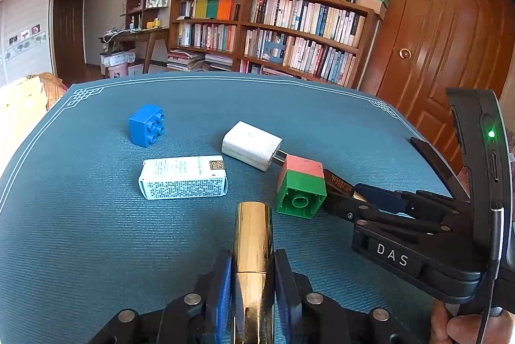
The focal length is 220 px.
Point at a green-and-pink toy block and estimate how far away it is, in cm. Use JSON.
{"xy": [302, 187], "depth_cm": 15.6}
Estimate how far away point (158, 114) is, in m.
0.190
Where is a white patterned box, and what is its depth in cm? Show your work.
Pixel: (183, 177)
Edge pixels: (181, 156), (183, 198)
Apparent span = sqrt((183 - 181)^2 + (198 - 156)^2) = 42 px
Real span ≈ 3.2 cm
Depth = focal length * real span / apparent span = 220 * 3.2 / 42 = 16.8 cm
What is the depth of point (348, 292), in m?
0.138
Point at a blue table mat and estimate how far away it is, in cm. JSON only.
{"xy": [75, 234], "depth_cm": 13.0}
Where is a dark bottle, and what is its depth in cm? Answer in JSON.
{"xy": [338, 185], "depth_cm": 17.8}
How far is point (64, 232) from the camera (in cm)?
12.8
